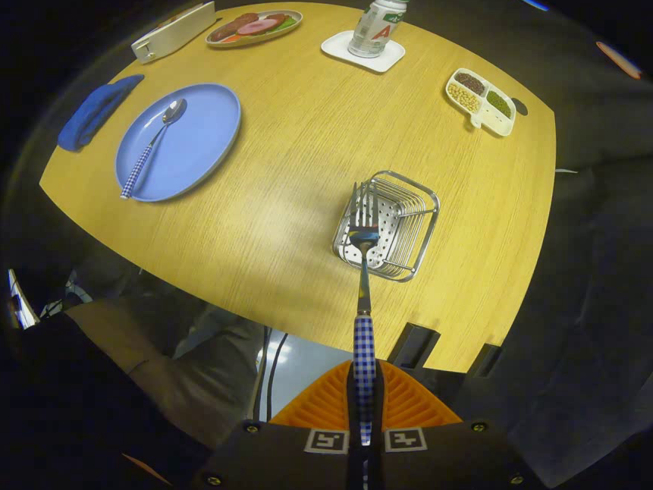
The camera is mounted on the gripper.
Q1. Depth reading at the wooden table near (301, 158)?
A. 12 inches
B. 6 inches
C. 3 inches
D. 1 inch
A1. A

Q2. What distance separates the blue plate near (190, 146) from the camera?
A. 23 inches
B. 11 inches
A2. B

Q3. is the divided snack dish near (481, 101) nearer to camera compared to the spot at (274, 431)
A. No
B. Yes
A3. A

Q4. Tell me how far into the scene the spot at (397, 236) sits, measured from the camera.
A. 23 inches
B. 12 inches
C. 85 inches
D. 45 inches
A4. B

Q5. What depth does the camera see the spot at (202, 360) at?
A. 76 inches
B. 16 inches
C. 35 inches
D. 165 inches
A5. B

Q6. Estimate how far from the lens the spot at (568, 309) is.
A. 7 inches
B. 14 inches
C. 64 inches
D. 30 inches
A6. B

